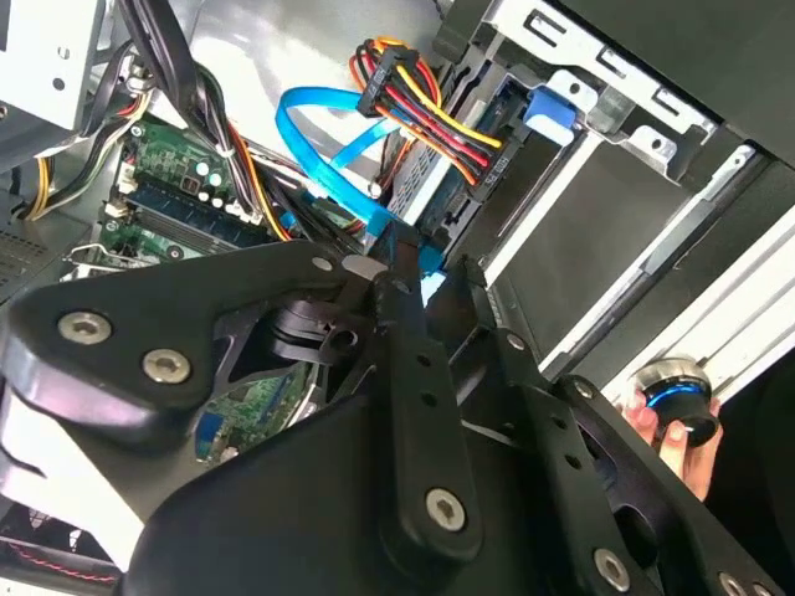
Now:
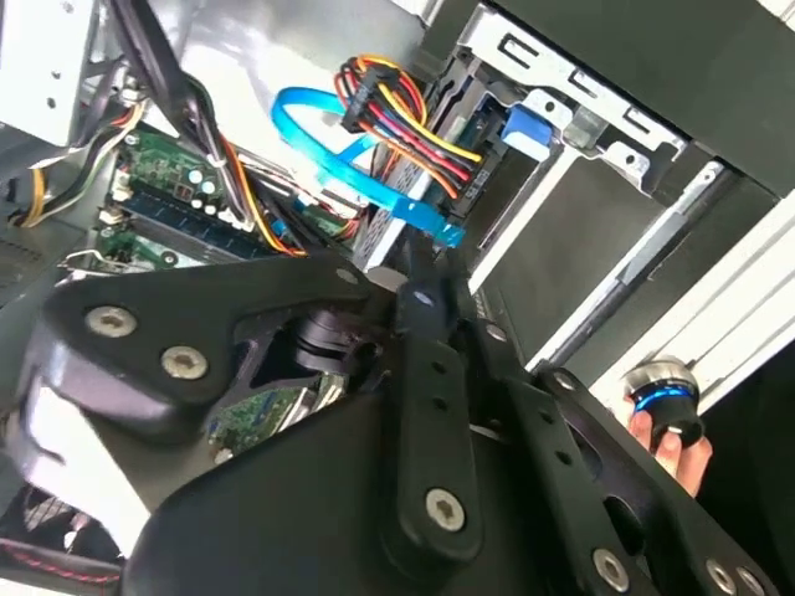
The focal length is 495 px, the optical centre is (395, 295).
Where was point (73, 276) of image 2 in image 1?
[79, 270]
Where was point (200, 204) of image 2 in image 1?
[207, 197]
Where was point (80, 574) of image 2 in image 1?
[85, 573]
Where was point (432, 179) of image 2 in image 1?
[450, 165]
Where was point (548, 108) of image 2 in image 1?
[573, 90]
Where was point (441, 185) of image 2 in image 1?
[459, 172]
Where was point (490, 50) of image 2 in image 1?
[515, 27]
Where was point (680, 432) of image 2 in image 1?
[690, 430]
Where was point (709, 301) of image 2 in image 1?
[722, 297]
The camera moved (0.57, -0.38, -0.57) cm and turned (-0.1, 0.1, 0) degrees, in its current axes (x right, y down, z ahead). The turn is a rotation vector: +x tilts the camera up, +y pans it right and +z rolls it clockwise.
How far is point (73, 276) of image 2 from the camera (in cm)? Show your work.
In image 1: (79, 270)
Lens distortion: small
Corrected for the turn = (79, 270) rotated by (0.1, -0.1, 0) degrees = (78, 269)
Parallax in y = 269 − 276 = -7 px, too small to triangulate
Estimated depth ≈ 32.6 cm
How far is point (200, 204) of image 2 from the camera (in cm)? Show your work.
In image 1: (207, 197)
Lens distortion: small
Corrected for the turn = (207, 197) rotated by (0.1, -0.1, 0) degrees = (206, 196)
Parallax in y = 196 − 204 = -8 px, too small to triangulate
Estimated depth ≈ 31.5 cm
